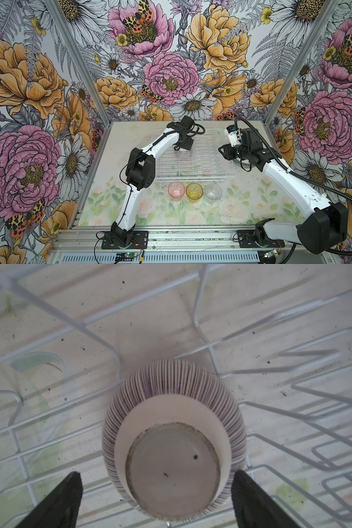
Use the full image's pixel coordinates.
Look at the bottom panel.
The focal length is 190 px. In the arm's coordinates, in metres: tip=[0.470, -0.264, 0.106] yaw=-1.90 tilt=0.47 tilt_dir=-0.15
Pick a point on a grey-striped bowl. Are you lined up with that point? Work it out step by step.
Grey-striped bowl: at (175, 436)
Going straight down, the gripper lands at: (157, 478)
Gap right in the picture ≈ 0.009 m
Gap up in the picture ≈ 0.022 m
Picture right, in the arm's axes = (cos(yaw), sin(yaw)) = (cos(-1.90), sin(-1.90)) = (-0.323, -0.946)
Picture up, in the arm's axes = (-sin(yaw), cos(yaw)) = (0.946, -0.323)
Move = gap right × picture right + gap up × picture up = 0.009 × (-0.323, -0.946) + 0.022 × (0.946, -0.323) = (0.018, -0.016) m
Goal = tip + move = (0.470, -0.264) + (0.018, -0.016) = (0.488, -0.280) m
Distance to move = √(0.018² + (-0.016)²) = 0.024 m
Lined up (within 0.02 m)? 0.024 ≥ 0.02, so no
